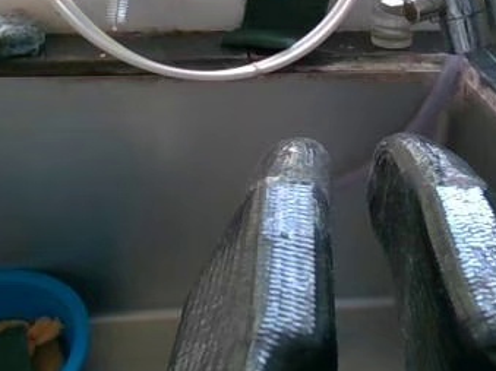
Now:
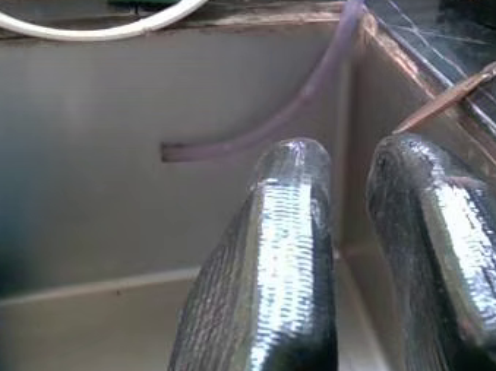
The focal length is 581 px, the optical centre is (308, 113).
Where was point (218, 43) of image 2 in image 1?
[321, 88]
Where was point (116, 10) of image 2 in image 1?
[230, 53]
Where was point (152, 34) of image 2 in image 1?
[264, 76]
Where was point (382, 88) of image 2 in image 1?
[483, 140]
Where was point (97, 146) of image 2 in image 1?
[200, 178]
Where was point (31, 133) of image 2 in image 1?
[143, 162]
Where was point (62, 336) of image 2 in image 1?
[152, 358]
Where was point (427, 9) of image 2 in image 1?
out of view
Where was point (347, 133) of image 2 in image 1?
hidden
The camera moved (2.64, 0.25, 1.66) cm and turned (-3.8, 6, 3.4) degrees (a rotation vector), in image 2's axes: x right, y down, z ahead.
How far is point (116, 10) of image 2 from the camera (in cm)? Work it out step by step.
Match in image 1: (230, 53)
Lens distortion: small
Without the rotation = (230, 53) rotated by (3.8, -6, -3.4) degrees = (161, 19)
Parallax in x = 161 - 116 = 45 px
Pixels from centre = 161 - 308 = -147 px
Depth = (focal length * move right - pixels from centre * move ahead) / parallax = (581 * 2.64 - (-147) * 1.66) / 45 = (1533.84 - (-244.02)) / 45 = 1777.86 / 45 = 39.5 cm
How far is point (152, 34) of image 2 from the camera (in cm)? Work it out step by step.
Match in image 1: (264, 76)
Lens distortion: small
Without the rotation = (264, 76) rotated by (3.8, -6, -3.4) degrees = (198, 41)
Parallax in x = 198 - 152 = 46 px
Pixels from centre = 198 - 308 = -110 px
Depth = (focal length * move right - pixels from centre * move ahead) / parallax = (581 * 2.64 - (-110) * 1.66) / 46 = (1533.84 - (-182.6)) / 46 = 1716.44 / 46 = 37.3 cm
